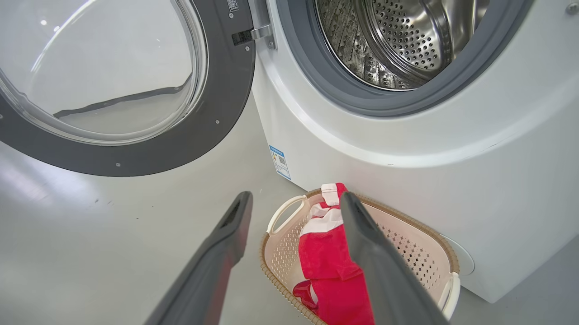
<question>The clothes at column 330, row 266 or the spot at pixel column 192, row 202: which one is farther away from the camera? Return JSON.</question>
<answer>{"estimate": "spot at pixel column 192, row 202"}</answer>
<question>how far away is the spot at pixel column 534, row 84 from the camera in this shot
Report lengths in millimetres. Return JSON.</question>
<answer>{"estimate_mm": 194}</answer>
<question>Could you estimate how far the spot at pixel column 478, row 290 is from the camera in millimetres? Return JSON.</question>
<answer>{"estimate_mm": 349}</answer>
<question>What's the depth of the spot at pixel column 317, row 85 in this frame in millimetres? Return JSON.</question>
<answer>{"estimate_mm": 404}</answer>
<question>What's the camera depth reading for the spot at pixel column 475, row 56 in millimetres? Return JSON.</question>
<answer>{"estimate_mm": 216}</answer>
